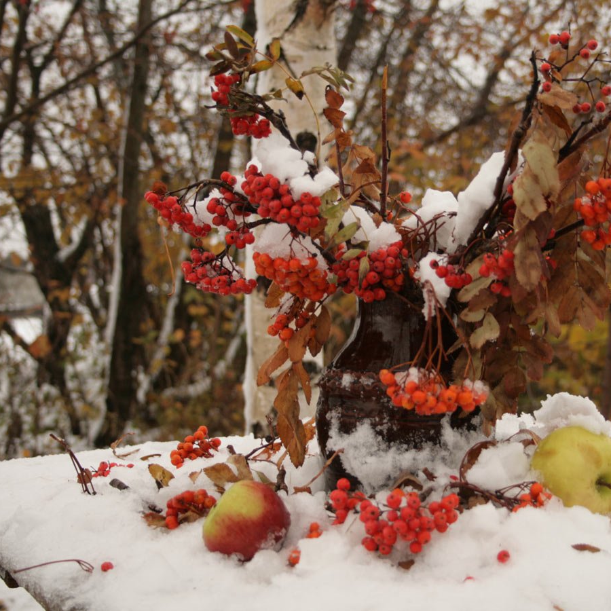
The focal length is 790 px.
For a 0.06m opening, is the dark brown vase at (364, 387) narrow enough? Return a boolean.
false
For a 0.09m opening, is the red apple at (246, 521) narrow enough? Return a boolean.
true
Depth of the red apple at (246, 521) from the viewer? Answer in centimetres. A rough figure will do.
I'd estimate 58cm.
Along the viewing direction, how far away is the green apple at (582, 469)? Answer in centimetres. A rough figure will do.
I'd say 62cm.
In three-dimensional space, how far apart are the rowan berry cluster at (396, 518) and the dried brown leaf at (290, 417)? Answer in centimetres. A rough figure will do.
It comes to 16cm.
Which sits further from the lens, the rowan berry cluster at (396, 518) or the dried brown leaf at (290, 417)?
The dried brown leaf sits farther back.
